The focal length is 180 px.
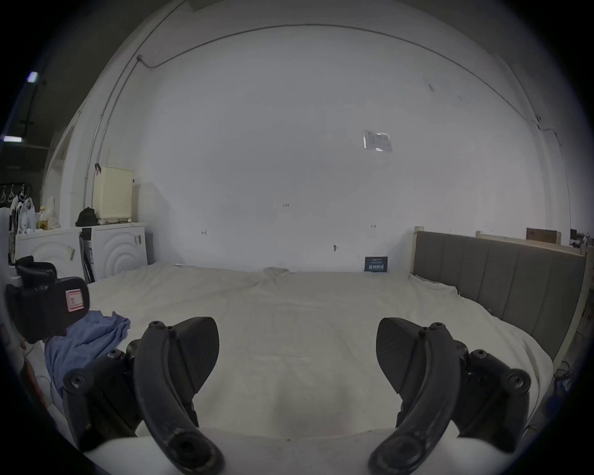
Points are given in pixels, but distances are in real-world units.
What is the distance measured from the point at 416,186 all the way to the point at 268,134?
117.1 centimetres

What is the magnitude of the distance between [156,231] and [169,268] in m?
0.525

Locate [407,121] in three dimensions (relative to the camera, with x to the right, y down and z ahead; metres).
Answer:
(0.906, -0.952, 1.045)

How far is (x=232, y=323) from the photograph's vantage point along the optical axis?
522mm

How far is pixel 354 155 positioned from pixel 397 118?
0.552m

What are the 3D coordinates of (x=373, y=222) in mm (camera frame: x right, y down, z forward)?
(536, -103, 1149)

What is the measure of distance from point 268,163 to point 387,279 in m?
1.091

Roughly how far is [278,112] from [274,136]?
0.220 metres

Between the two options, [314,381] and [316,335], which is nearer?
[314,381]

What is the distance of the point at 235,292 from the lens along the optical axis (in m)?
0.755

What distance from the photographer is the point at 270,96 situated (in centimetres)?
110.4

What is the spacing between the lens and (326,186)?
115.1cm

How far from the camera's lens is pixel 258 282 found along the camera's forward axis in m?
0.899

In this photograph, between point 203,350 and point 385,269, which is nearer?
point 203,350

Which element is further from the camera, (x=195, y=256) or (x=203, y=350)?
(x=195, y=256)

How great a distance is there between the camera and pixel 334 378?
1.022 ft

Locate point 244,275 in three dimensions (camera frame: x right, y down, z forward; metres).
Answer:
(-0.313, 0.227, 1.003)

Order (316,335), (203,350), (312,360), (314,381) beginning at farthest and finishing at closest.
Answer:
(316,335)
(312,360)
(314,381)
(203,350)

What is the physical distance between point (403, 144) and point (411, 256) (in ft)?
2.803

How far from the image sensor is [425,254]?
89.9 centimetres

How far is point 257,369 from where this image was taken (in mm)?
338

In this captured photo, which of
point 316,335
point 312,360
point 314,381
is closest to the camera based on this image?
point 314,381

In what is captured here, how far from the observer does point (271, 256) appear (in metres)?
1.209
